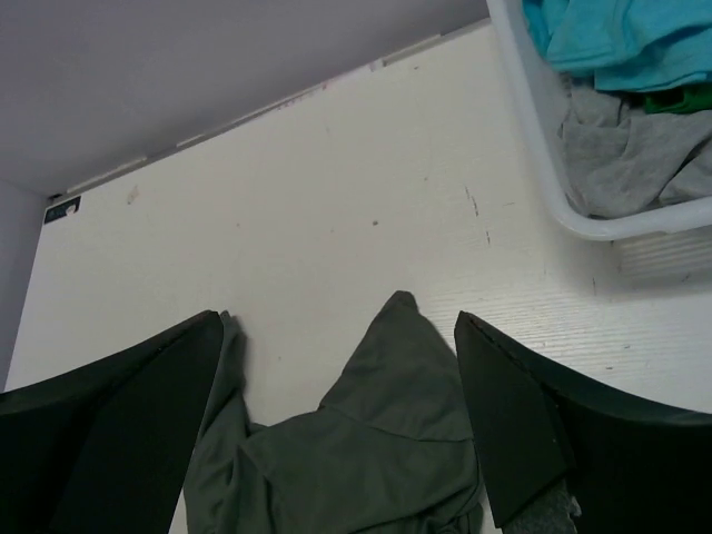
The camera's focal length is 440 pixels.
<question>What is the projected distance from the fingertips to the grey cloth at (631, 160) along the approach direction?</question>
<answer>20.8 centimeters</answer>
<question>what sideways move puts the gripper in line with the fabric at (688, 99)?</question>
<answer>25.5 centimeters right</answer>
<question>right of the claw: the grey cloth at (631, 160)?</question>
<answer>yes</answer>
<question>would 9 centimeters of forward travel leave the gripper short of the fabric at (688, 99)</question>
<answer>yes</answer>
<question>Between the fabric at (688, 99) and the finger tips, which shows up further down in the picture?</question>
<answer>the finger tips</answer>
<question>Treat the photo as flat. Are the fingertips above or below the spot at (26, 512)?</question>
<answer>above</answer>
